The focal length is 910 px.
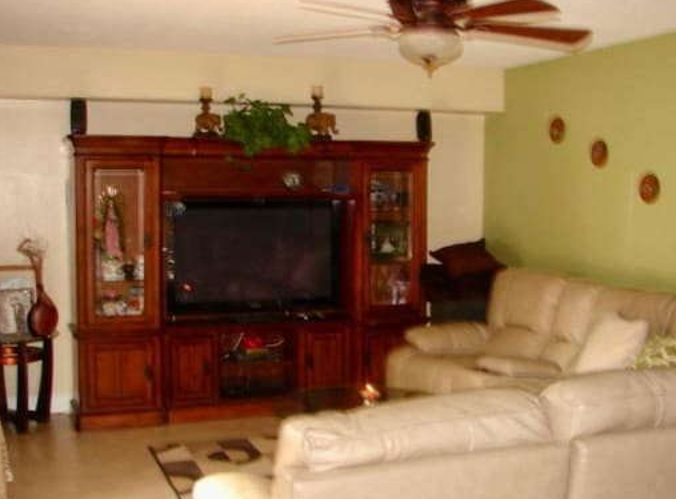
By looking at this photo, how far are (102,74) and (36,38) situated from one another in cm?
54

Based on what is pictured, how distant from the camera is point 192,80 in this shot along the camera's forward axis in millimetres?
6113

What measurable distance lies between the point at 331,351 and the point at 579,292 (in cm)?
181

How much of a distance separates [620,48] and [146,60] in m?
3.04

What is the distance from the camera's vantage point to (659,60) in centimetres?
545

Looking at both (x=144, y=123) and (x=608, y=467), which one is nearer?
(x=608, y=467)

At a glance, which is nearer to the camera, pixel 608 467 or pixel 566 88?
pixel 608 467

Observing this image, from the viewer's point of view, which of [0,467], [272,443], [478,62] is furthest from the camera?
[478,62]

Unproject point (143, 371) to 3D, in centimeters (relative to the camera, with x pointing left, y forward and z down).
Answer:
(127, 588, 79)

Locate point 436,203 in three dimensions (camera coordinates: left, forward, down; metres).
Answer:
(-0.77, 7.12, -0.36)

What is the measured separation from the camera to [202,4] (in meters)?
4.54

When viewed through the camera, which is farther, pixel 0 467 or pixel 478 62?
pixel 478 62

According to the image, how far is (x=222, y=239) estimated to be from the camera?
6.20 m

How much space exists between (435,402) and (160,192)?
3.81 meters

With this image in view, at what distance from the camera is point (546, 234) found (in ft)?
21.3

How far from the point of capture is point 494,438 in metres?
2.40

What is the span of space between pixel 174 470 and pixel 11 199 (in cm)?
228

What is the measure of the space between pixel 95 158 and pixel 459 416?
3935 mm

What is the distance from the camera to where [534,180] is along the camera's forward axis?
6.61m

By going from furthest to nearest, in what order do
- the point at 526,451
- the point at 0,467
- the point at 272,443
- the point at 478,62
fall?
the point at 478,62 → the point at 272,443 → the point at 0,467 → the point at 526,451

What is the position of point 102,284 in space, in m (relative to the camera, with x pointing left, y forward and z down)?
(1.53, 5.88, 0.23)

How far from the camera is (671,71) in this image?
5366 mm

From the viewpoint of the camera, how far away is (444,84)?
677 centimetres
